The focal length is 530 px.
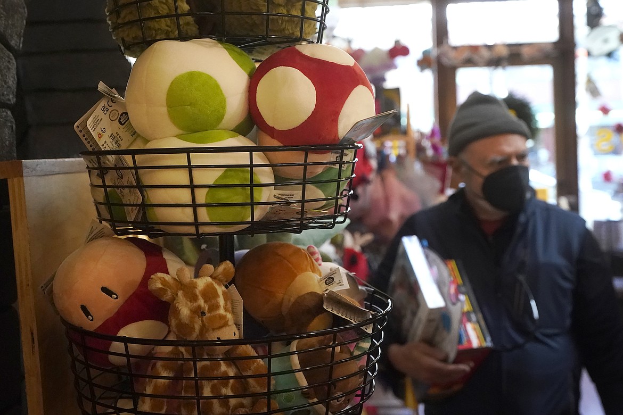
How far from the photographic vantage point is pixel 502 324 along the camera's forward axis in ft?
4.63

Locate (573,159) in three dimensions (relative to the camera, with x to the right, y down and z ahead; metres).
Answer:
(1.80, -0.33, 3.62)

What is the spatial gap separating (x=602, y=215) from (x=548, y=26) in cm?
132

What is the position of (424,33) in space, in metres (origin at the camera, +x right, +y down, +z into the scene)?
(0.79, -1.21, 3.68)

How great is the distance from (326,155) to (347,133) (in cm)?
3

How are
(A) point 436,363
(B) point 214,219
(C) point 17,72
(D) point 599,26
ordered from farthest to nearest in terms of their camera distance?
(D) point 599,26 > (A) point 436,363 > (C) point 17,72 > (B) point 214,219

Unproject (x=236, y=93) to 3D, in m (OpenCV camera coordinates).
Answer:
(-0.07, -0.10, 0.47)

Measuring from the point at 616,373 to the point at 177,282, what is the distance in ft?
4.63

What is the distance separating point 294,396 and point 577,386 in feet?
4.32

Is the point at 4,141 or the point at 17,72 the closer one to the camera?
the point at 4,141

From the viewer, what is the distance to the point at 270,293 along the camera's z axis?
534 millimetres

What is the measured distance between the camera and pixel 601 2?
3.48 m

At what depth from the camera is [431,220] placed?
5.32 ft

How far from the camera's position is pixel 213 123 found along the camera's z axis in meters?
0.47

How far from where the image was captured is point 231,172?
452 millimetres

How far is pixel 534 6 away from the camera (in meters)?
3.57

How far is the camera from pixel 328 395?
19.1 inches

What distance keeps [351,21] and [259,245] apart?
10.6ft

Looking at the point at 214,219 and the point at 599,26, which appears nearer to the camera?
the point at 214,219

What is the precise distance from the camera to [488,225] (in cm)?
159

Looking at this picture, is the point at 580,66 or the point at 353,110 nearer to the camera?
the point at 353,110

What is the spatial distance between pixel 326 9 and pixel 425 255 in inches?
31.3

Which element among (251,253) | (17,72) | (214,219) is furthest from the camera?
(17,72)
